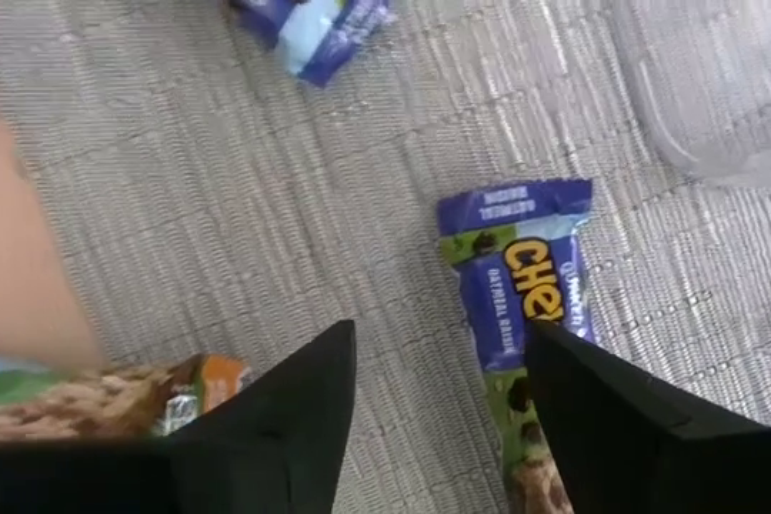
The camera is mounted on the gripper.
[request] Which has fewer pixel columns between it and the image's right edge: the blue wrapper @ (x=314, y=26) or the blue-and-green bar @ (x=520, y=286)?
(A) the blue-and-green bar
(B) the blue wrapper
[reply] A
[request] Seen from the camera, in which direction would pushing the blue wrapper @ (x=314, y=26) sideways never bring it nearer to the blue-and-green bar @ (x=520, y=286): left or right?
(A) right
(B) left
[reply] B
